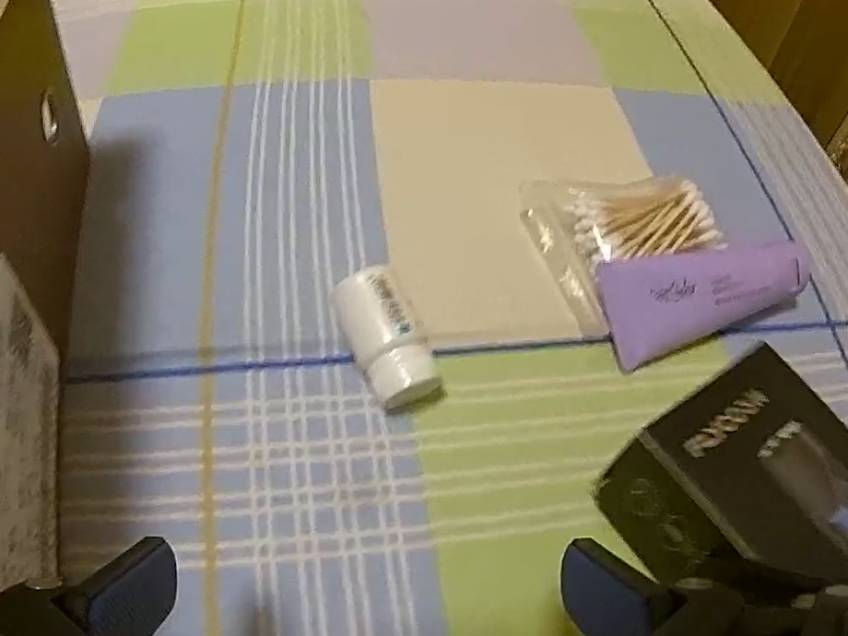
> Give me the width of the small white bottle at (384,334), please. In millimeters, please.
26 millimeters.
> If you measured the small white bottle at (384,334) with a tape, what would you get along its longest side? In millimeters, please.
51 millimeters.
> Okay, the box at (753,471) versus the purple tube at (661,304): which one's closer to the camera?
The box.
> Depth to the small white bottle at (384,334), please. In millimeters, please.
241 millimeters.
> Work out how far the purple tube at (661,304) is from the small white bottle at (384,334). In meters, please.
0.119 meters.
